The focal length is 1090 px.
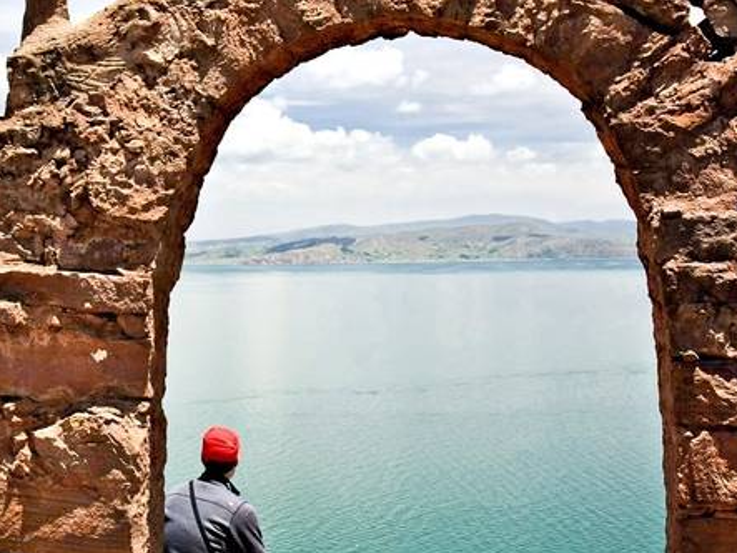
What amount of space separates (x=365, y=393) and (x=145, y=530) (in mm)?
16918

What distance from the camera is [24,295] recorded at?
5.02 m

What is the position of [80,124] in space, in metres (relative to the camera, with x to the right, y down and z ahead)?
(-1.32, -0.70, 5.03)

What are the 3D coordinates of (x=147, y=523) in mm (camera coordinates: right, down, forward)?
(-1022, 1141, 5034)

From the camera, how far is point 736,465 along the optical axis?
15.1 ft

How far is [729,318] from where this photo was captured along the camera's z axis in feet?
15.2

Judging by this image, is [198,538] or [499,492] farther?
[499,492]

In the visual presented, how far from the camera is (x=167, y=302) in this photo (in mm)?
5262

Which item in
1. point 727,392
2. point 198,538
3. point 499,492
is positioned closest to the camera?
point 727,392

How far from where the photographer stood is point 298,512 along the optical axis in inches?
500

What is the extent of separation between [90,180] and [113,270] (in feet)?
1.38

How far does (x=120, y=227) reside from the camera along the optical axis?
499 centimetres

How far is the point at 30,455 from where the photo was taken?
5.01 m

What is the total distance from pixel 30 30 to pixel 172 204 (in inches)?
45.2

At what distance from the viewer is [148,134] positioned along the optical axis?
16.4 ft

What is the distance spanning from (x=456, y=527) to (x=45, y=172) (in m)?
8.53

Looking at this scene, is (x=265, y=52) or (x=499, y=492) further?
(x=499, y=492)

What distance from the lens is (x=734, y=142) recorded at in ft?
15.4

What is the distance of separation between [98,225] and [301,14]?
1326 mm

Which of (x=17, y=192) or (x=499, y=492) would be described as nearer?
(x=17, y=192)

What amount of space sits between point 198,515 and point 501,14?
9.69ft

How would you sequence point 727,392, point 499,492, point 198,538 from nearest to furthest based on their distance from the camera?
point 727,392 → point 198,538 → point 499,492

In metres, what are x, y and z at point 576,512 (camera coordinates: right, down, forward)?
(2.44, 2.76, 12.71)
